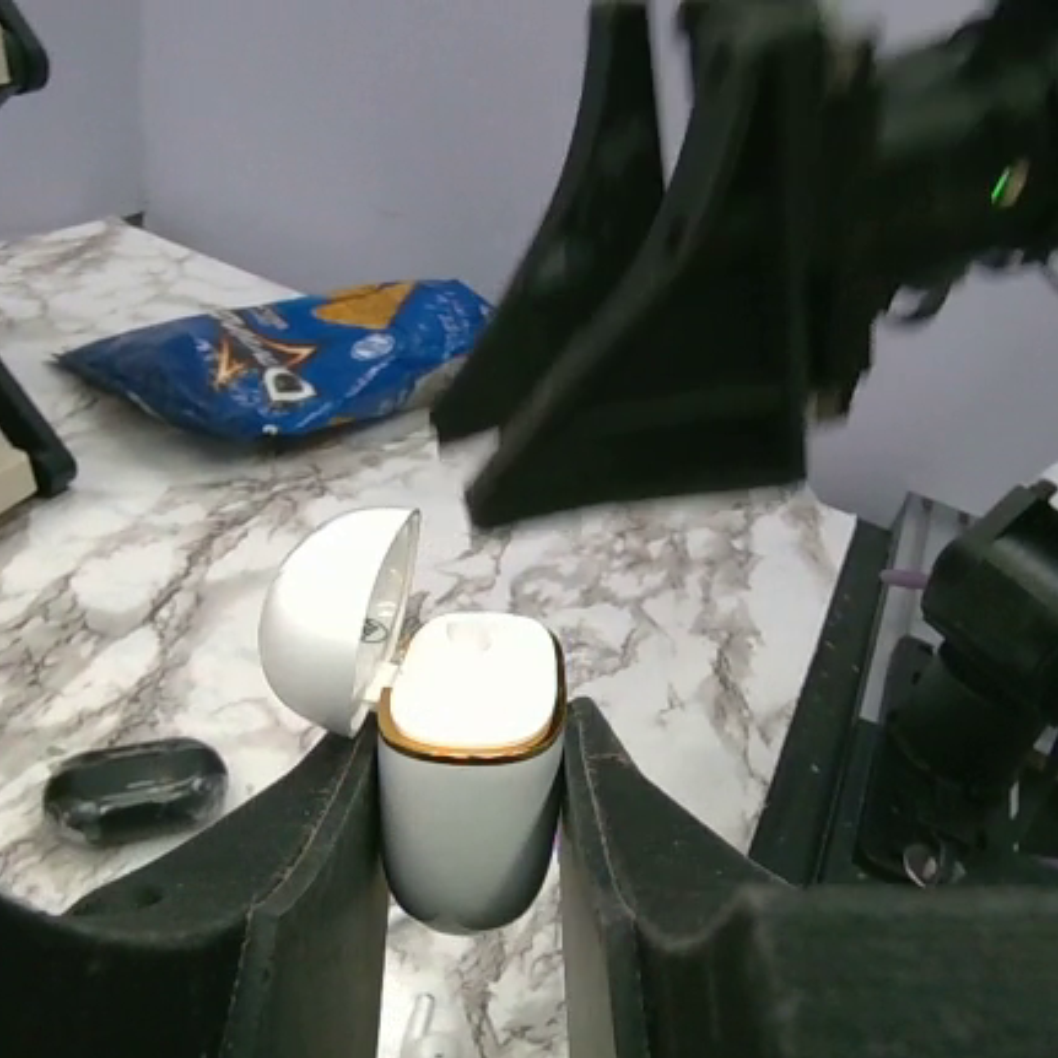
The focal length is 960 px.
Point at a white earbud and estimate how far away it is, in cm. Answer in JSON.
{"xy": [428, 1054], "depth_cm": 32.9}
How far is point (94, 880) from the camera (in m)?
0.35
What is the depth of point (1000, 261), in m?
0.23
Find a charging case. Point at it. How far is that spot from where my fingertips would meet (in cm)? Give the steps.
Where the fingertips would meet: at (478, 722), depth ≈ 14.9 cm
Charging case: at (467, 698), depth ≈ 11.3 cm
Ahead = object depth - fingertip depth = 11.3 - 14.9 = -3.6 cm
Right of the fingertips ≈ 0.0 cm
Down from the fingertips ≈ -0.7 cm
Distance = √(ahead² + right² + down²) = √((-3.6)² + 0.0² + (-0.7)²) = 3.7 cm
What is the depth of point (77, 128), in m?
0.81
